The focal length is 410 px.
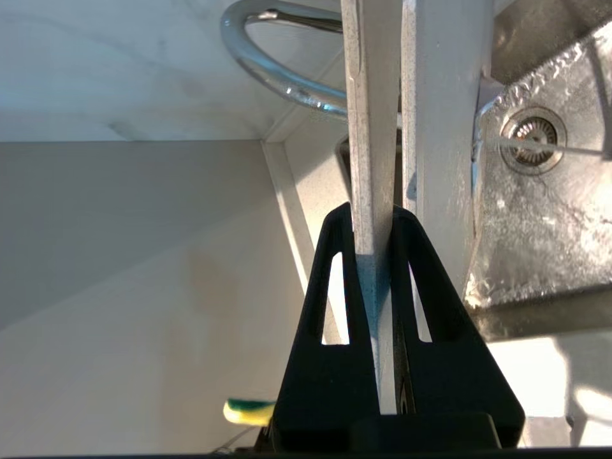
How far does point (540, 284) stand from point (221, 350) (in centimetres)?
58.9

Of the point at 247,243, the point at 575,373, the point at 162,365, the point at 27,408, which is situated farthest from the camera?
the point at 247,243

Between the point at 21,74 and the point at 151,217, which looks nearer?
the point at 21,74

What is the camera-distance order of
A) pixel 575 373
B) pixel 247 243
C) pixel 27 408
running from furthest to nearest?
1. pixel 247 243
2. pixel 27 408
3. pixel 575 373

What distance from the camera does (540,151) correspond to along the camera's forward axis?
716mm

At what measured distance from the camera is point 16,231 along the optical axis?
64.9 centimetres

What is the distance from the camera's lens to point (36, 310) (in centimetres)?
63.4

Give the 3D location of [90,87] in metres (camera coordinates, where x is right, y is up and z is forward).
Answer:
(-0.316, 0.209, 0.621)

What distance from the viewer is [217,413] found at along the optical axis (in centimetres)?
73.5

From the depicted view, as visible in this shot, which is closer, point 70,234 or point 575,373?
point 575,373

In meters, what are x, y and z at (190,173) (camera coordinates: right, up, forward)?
(-0.237, 0.116, 0.867)

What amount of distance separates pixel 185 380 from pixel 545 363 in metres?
0.56

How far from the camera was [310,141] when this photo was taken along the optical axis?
0.96m

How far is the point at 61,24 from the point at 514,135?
732 mm

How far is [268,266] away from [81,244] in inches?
13.91

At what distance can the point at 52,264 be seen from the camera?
663 mm

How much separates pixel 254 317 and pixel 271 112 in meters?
0.43

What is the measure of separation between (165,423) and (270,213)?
0.47m

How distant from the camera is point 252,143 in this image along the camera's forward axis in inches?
38.76

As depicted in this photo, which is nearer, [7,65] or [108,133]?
[7,65]

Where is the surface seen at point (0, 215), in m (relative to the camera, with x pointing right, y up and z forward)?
(-0.459, 0.021, 0.644)

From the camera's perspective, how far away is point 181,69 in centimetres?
63.8

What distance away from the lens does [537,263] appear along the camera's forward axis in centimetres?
71.3
